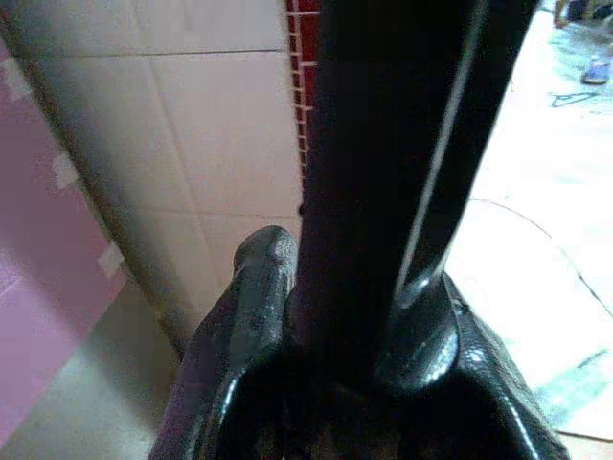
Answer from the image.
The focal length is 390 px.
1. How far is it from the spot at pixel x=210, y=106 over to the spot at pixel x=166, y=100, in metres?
0.061 m
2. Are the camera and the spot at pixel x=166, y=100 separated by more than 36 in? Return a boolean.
false
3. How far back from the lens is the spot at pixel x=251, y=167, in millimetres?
541 mm
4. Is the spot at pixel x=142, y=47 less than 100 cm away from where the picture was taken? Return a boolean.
true
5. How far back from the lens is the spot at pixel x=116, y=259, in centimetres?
55.7 cm
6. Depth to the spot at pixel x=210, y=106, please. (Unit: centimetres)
49.6 cm
